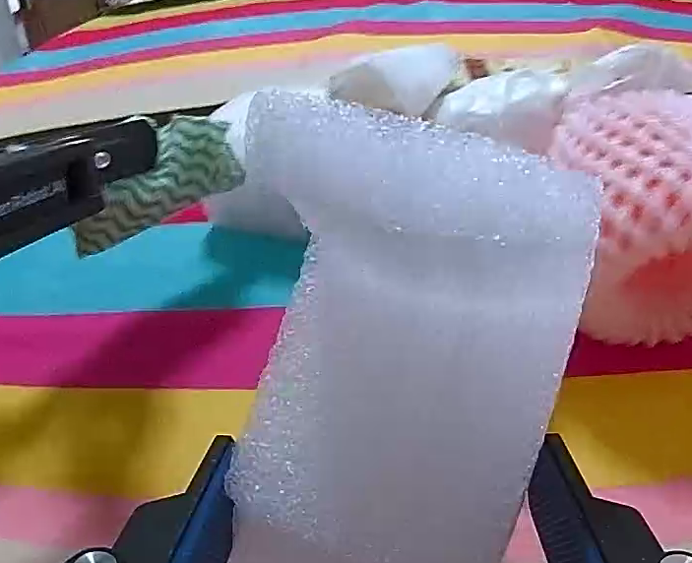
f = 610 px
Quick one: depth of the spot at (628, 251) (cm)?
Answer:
16.8 centimetres
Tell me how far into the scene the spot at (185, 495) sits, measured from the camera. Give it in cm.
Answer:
9.8 centimetres
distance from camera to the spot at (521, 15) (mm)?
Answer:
546 millimetres
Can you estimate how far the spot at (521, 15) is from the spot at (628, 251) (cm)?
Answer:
46.5 centimetres
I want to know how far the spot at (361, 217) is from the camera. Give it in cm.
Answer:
11.7 centimetres
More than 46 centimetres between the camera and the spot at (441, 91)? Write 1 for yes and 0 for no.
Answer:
0
